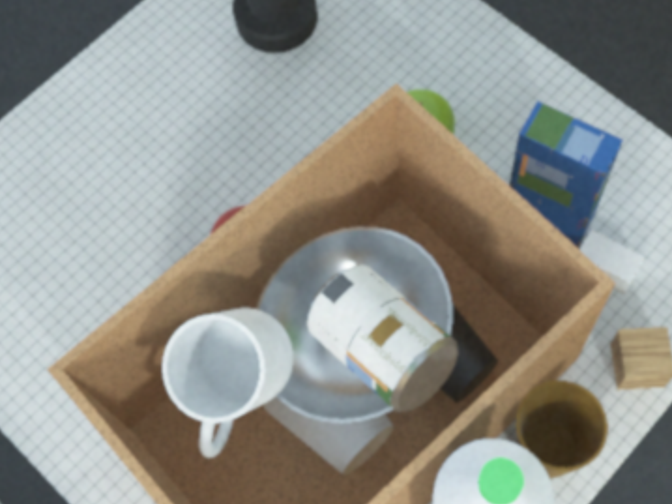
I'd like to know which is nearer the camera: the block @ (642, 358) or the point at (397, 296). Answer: The point at (397, 296)
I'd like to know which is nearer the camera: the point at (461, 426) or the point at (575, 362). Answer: The point at (461, 426)
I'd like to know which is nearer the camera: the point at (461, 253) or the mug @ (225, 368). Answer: The mug @ (225, 368)
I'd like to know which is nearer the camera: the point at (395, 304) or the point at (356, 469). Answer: The point at (395, 304)
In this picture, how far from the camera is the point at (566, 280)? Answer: Roughly 0.899 m
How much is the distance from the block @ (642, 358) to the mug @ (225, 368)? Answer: Roughly 0.394 m
